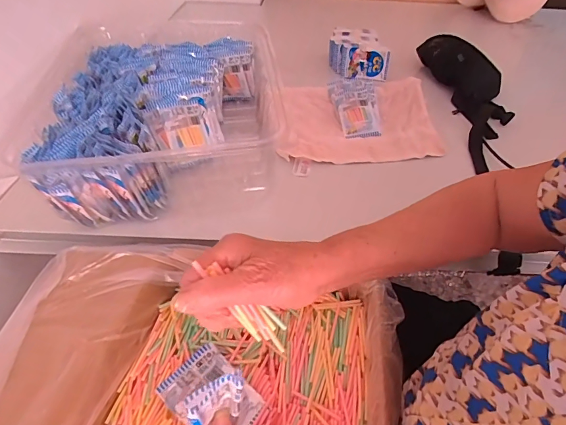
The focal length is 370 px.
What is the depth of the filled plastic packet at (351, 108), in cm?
72.5
